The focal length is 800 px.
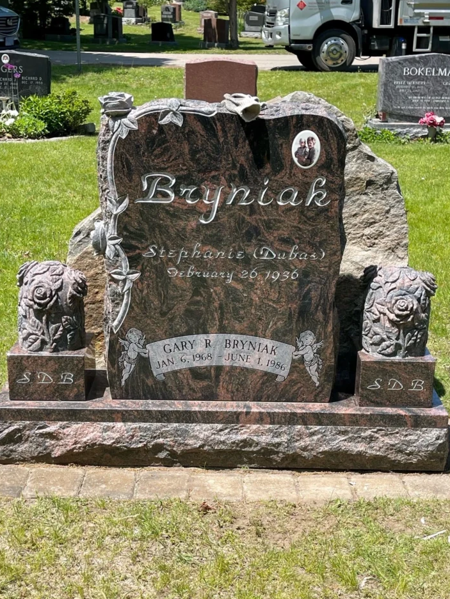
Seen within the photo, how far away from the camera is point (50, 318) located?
4165 mm

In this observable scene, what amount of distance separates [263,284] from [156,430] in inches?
37.5

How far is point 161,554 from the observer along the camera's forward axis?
3.53 m

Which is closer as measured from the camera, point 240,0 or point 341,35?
point 341,35

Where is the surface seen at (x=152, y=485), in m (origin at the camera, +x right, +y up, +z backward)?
(-0.37, -0.96, -4.08)

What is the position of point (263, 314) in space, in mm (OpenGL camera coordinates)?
(201, -77, -4162)

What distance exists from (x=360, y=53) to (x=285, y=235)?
17.3 metres

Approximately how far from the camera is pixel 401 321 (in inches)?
163

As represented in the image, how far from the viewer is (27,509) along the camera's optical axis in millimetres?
3811

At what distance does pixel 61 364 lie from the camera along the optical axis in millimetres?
4161

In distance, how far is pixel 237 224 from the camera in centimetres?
403

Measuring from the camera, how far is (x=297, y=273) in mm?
4092

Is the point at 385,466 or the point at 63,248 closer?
the point at 385,466

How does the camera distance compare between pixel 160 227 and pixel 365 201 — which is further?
pixel 365 201

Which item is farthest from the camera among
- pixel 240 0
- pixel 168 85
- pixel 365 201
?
pixel 240 0

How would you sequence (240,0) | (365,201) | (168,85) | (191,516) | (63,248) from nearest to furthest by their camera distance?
(191,516) < (365,201) < (63,248) < (168,85) < (240,0)

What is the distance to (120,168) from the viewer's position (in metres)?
3.94

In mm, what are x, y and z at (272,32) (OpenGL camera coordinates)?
(1183, 6677, -19970)

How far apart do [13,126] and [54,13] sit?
1931cm

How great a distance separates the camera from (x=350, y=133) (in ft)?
15.4

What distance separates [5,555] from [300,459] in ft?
5.21

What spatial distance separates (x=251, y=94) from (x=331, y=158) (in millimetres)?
1836

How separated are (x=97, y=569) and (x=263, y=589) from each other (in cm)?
72
